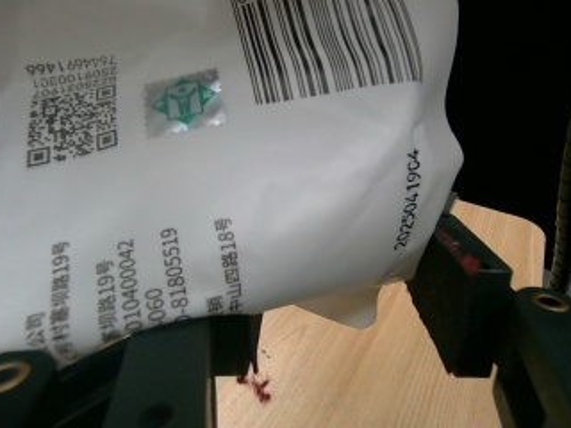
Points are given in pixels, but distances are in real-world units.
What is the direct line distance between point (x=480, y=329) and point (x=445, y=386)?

approx. 16.8 cm

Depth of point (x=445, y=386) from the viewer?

approx. 21.0 cm

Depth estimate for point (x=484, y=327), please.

approx. 7.0 cm

